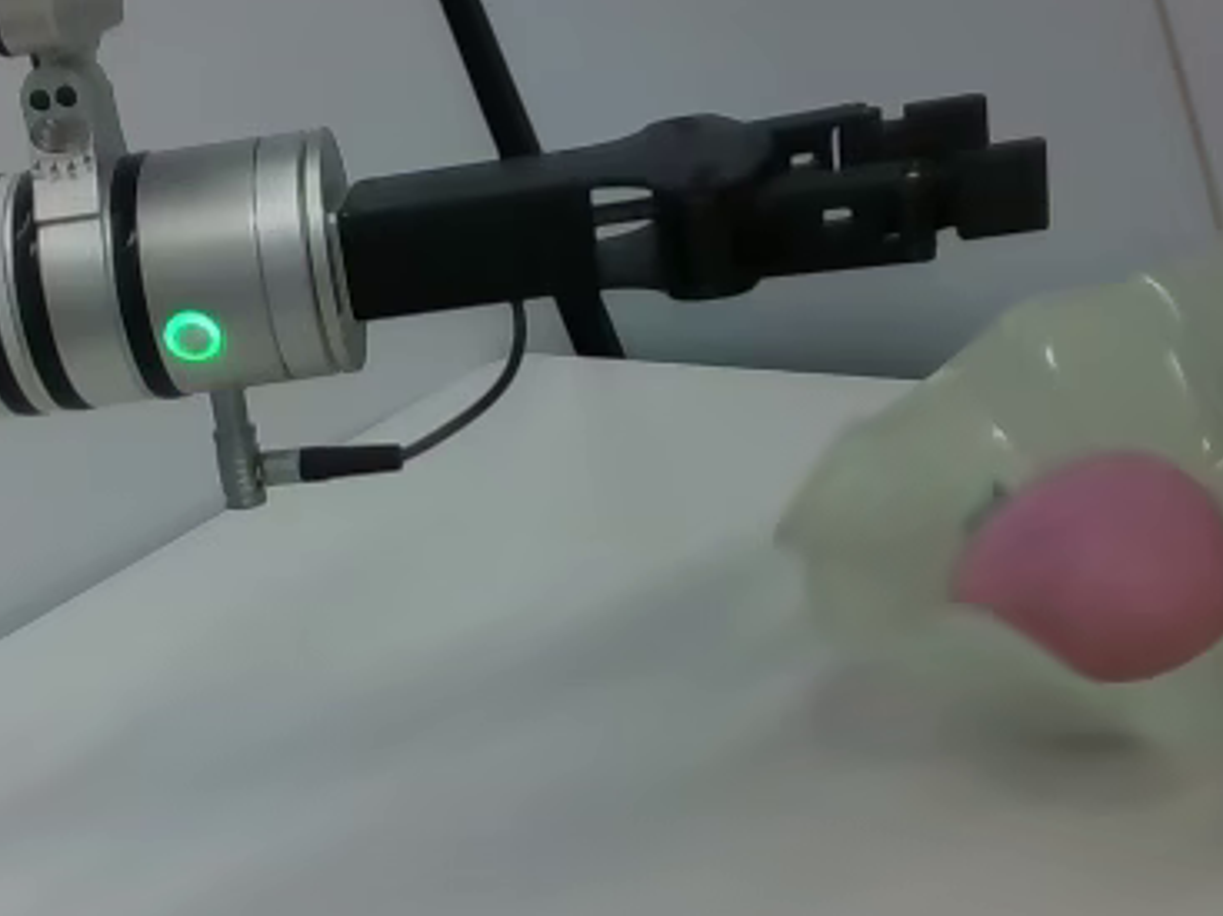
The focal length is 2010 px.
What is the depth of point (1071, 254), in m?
0.662
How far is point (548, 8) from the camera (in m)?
0.873
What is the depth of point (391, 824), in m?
0.576
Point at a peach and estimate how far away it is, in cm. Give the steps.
Position in the image: (1094, 561)
Endpoints: (1058, 657), (1171, 468)
Size in the image = sqrt((1171 - 1058)^2 + (657 - 468)^2) = 220 px
Real size: about 5.2 cm
Distance from the camera = focal length * real size / size in the image = 2010 * 5.2 / 220 = 47.5 cm
